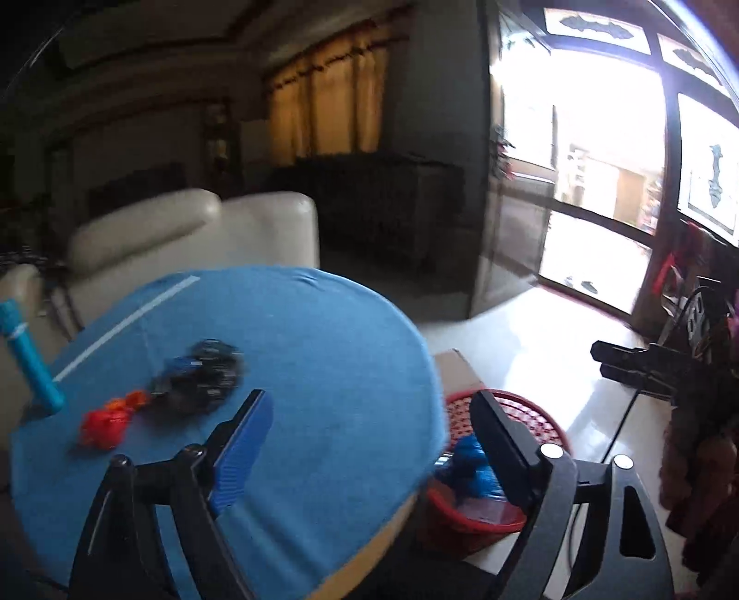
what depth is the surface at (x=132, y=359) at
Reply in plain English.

Depth: 39 cm.

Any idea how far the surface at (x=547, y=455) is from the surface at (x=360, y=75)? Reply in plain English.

Close to 331 cm.

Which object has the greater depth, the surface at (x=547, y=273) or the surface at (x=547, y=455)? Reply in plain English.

The surface at (x=547, y=273), by depth.

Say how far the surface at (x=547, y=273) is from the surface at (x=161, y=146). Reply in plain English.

~510 cm

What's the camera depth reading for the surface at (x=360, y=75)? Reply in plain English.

It's 215 cm away.

